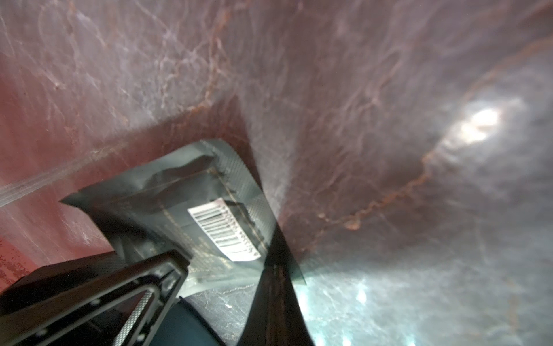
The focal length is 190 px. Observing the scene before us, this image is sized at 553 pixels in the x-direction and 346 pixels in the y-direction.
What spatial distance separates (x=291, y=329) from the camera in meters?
0.061

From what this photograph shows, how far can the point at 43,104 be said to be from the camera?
0.105 meters

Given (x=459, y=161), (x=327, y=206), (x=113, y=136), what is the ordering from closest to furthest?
(x=459, y=161), (x=327, y=206), (x=113, y=136)

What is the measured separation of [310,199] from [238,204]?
32 millimetres

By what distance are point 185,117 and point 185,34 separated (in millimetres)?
25

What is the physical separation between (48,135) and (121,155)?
0.067 metres

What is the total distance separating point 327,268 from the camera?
0.081 m

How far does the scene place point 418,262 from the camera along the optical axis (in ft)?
0.207

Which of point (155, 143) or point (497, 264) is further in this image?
point (155, 143)

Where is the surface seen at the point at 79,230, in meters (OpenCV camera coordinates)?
(-0.201, 0.059, 0.201)

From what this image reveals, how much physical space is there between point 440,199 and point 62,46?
0.463ft

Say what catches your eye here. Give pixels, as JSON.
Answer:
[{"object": "black tea bag", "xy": [185, 195]}]

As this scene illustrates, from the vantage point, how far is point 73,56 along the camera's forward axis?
0.078 meters

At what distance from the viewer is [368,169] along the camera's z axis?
5.5 cm

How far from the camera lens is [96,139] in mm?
102

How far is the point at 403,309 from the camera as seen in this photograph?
0.249 feet

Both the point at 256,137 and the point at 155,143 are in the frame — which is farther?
the point at 155,143

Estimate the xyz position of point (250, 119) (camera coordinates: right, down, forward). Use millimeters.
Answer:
(-7, -15, 61)
